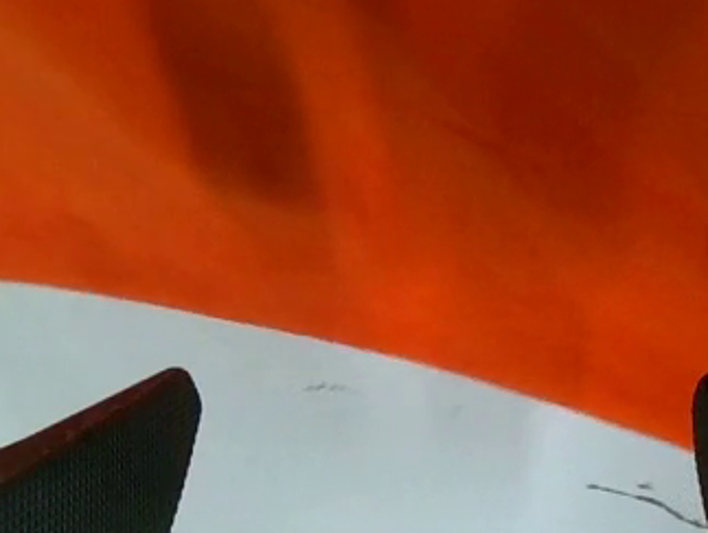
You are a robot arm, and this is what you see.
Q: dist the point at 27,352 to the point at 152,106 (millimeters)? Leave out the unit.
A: 99
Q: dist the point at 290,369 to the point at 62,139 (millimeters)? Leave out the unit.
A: 82
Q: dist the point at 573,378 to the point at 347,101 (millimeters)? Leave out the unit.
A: 90
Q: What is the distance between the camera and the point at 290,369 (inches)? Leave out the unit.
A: 9.4
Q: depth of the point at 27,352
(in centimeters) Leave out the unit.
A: 25.5
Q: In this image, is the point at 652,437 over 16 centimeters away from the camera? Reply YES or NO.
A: YES
